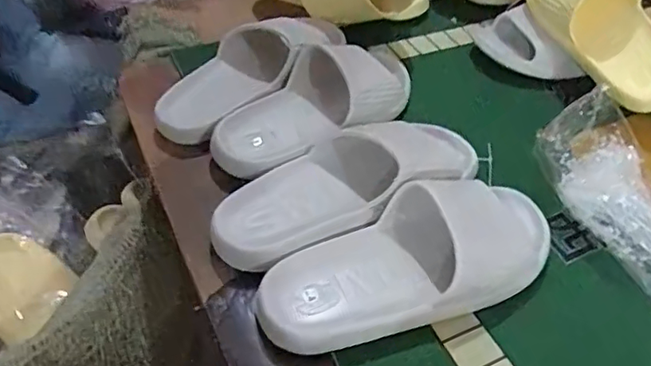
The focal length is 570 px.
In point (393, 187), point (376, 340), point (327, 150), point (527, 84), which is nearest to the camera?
point (376, 340)

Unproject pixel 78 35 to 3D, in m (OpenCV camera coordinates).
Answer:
(-0.413, -0.247, 0.955)

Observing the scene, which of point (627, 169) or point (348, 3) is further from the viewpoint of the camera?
point (348, 3)

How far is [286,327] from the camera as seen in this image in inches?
16.87

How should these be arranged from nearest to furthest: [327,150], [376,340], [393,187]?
[376,340] < [393,187] < [327,150]

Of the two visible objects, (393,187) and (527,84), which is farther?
(527,84)

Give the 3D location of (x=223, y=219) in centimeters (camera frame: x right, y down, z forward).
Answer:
(-9.1, 3.3, 50.9)

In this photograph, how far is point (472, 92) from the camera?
29.00 inches

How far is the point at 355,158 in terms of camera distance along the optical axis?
560mm

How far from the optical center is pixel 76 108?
854 mm

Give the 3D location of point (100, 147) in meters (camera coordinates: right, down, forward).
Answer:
(-0.330, -0.051, 0.836)

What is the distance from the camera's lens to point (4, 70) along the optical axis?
865 millimetres

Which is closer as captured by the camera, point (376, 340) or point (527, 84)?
point (376, 340)

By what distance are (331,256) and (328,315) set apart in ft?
0.18

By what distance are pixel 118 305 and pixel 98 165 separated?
0.32 meters

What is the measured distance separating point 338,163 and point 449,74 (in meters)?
0.26

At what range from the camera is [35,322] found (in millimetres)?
605

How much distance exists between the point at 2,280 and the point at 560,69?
0.69 m

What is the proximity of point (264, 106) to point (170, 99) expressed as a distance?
10.3cm

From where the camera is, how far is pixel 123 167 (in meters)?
0.82

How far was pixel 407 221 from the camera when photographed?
19.68 inches

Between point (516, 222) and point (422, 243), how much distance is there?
92mm

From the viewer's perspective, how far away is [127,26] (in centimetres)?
77.9
